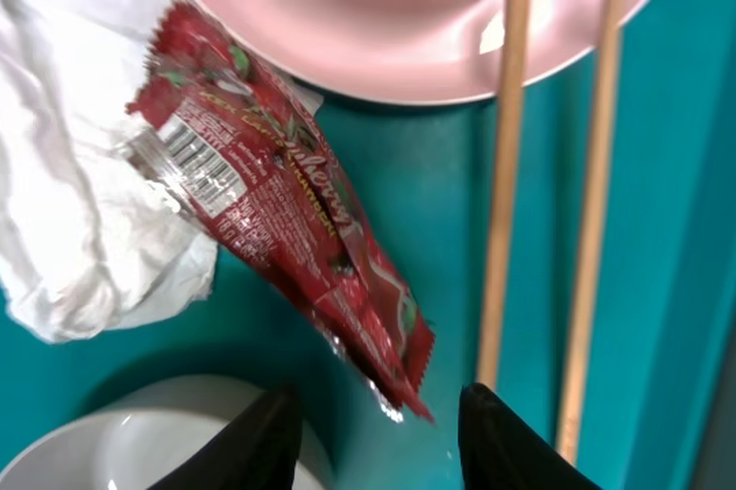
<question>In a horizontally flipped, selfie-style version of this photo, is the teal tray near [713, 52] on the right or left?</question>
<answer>left</answer>
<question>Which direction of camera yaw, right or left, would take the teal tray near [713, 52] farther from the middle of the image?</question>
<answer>left</answer>
